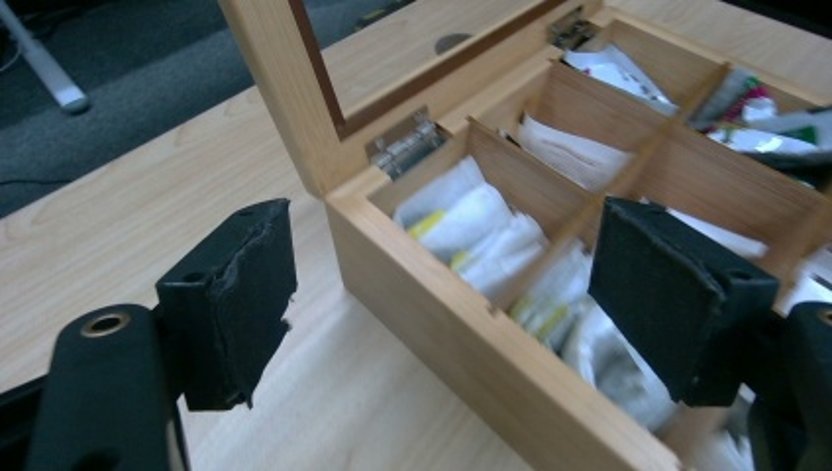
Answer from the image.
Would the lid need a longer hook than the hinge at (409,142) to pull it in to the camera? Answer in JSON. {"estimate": "yes"}
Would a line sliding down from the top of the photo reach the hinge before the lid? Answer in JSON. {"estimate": "no"}
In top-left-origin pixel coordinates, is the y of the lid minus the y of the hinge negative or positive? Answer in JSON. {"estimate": "negative"}
